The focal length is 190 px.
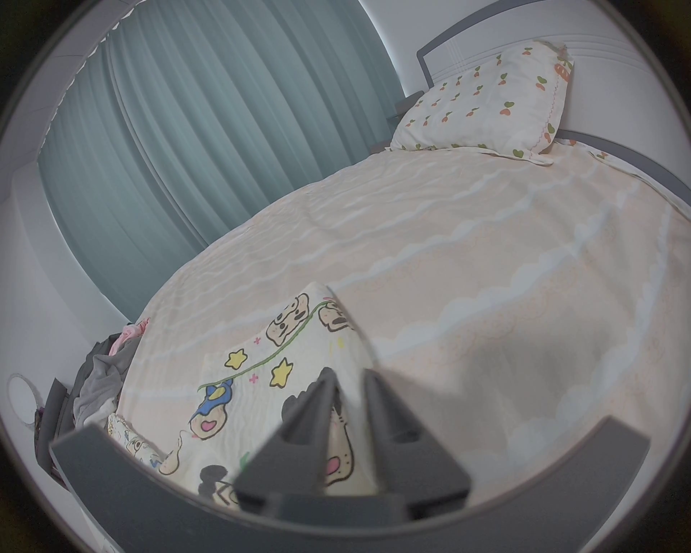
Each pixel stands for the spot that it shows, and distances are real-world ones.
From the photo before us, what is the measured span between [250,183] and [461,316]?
4.330 ft

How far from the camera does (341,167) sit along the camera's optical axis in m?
1.118

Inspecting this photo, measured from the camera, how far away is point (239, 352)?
0.148m

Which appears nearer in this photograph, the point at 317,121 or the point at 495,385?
the point at 495,385

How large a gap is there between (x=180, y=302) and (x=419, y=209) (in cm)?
58.2

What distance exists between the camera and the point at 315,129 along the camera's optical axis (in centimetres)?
95.4

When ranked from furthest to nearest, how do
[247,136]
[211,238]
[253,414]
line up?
[211,238] > [247,136] > [253,414]

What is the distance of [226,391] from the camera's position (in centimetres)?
11.4

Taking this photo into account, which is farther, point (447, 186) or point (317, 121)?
point (317, 121)

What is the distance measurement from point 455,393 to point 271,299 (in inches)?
7.40

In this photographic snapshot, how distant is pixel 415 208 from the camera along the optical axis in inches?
8.75

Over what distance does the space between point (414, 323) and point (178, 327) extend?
40.3 cm

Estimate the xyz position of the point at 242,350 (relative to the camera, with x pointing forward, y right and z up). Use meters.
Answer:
(0.149, -0.092, -0.067)

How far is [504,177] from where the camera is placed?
18.9 cm

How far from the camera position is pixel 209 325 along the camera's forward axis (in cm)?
22.1

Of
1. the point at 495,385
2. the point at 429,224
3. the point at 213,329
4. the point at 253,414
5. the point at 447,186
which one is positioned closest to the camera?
the point at 495,385

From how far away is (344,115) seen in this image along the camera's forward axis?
0.943m

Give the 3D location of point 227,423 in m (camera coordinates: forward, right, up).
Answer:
(0.091, -0.077, -0.097)

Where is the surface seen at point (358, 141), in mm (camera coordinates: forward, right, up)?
(1066, 96, 892)

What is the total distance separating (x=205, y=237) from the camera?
1150 millimetres

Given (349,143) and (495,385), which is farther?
(349,143)

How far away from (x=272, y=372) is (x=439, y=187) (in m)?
0.299

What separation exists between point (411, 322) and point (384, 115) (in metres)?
1.437
